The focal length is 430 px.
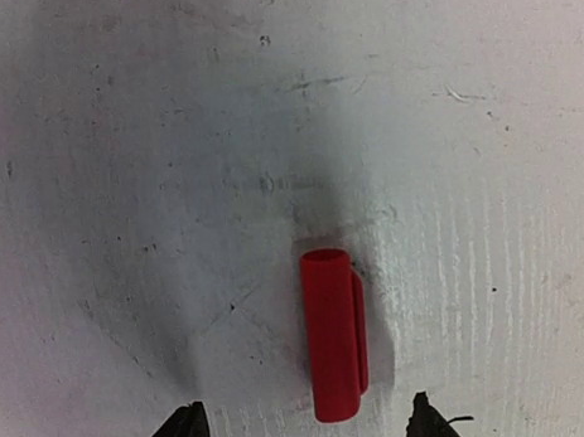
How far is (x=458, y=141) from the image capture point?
0.313 ft

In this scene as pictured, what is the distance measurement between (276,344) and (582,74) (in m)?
0.110

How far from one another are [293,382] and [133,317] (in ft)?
0.139

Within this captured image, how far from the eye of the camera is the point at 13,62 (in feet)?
0.266

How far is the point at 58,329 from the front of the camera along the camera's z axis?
94 mm

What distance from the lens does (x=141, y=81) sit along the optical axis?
0.281ft

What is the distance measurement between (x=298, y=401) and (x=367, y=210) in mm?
52

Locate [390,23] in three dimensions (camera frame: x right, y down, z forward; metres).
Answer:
(0.022, -0.044, 0.089)

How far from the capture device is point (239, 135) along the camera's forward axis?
90mm

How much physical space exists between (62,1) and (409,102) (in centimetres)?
8.3

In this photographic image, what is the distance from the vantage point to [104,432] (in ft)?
0.331

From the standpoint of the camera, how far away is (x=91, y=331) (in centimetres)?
9.5

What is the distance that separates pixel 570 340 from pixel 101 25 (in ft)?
0.510

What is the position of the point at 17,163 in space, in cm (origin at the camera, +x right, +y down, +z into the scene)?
(-6.4, -1.2, 8.6)

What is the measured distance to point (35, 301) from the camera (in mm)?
92

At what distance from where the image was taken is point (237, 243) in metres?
0.095

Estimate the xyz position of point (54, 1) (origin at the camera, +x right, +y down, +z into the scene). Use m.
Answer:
(-0.055, -0.049, 0.079)

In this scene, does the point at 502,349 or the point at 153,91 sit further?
the point at 502,349

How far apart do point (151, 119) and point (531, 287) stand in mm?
106
